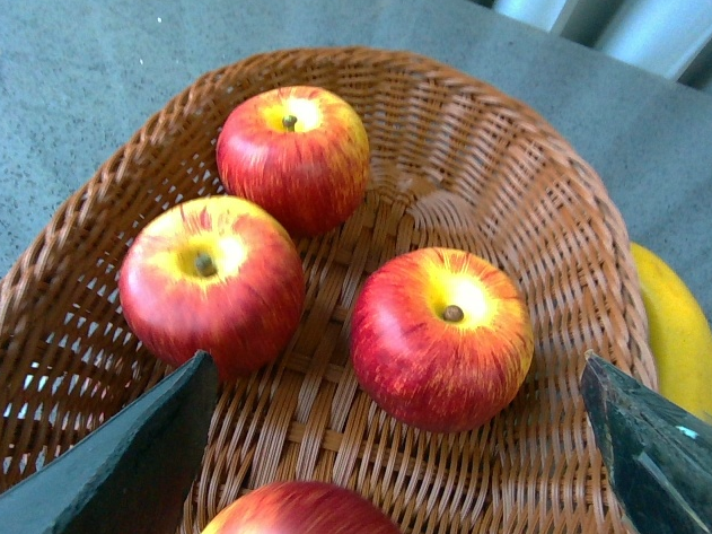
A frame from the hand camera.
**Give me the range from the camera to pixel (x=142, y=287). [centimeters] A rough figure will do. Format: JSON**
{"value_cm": 16}

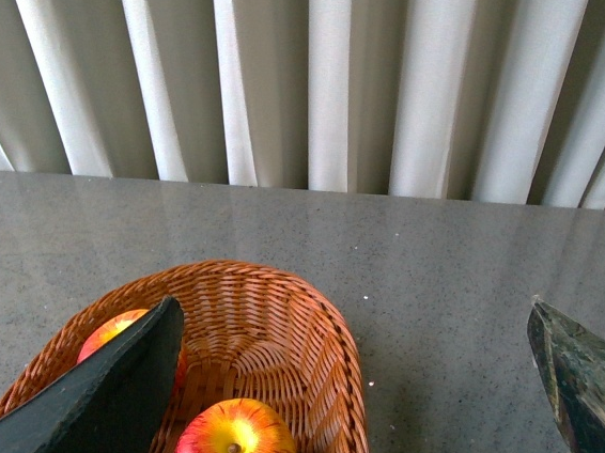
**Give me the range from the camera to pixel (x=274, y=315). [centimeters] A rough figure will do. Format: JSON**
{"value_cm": 39}

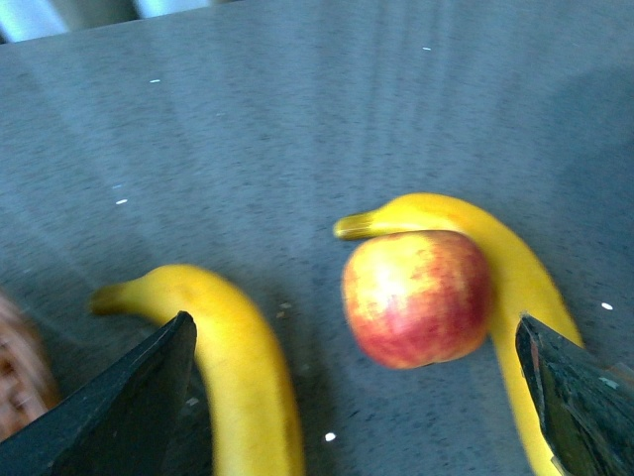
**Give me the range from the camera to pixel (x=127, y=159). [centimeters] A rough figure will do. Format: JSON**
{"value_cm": 31}

